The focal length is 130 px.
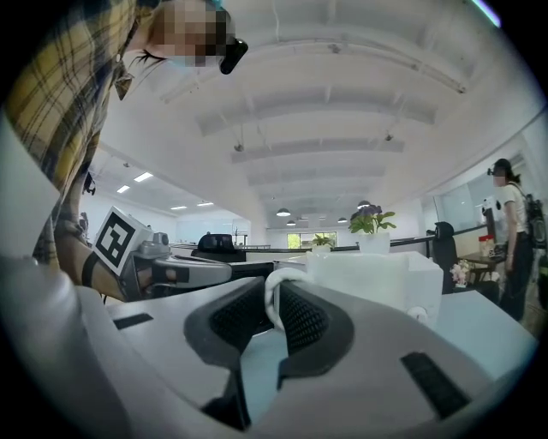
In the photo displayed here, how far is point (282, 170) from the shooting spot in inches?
170.43

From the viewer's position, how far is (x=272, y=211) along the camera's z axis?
20.628 ft

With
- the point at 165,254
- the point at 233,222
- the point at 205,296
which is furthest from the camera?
the point at 233,222

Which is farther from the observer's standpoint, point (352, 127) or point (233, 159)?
point (233, 159)

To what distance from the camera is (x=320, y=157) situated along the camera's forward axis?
3660mm

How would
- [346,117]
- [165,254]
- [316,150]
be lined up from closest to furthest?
[165,254] → [346,117] → [316,150]

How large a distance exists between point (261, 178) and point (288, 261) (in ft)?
15.32

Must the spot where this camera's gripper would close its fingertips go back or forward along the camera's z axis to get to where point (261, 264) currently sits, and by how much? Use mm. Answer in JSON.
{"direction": "forward", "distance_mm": 279}

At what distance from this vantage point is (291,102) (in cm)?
205.8

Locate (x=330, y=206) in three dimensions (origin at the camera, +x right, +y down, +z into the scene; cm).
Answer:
(263.9, -48.0, 583.6)

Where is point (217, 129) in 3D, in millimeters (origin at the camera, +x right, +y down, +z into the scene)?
(-1375, -2057, 2550)

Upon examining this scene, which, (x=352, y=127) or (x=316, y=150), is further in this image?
(x=316, y=150)

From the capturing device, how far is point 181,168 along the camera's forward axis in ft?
7.85

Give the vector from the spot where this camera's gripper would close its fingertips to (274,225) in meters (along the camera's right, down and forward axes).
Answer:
(-0.040, 0.369, 6.067)

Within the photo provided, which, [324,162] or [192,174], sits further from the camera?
[324,162]

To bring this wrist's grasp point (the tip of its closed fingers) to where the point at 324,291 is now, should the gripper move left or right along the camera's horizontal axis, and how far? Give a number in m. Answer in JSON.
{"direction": "right", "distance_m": 0.041}

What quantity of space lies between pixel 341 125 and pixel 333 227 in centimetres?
455.7

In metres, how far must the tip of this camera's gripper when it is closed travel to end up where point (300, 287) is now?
0.03

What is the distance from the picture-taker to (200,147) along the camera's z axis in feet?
8.84

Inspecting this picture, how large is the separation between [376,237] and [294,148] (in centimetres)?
375.1

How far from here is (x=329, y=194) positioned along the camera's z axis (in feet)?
17.49

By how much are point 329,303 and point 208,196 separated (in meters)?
3.99

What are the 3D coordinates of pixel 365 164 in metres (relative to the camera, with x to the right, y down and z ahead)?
(3.042, -1.766, 3.683)

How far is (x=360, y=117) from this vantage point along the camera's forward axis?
2.16 meters

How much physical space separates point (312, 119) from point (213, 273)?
3.35 m

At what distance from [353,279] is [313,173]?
4821 mm

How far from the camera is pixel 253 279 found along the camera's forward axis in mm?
98
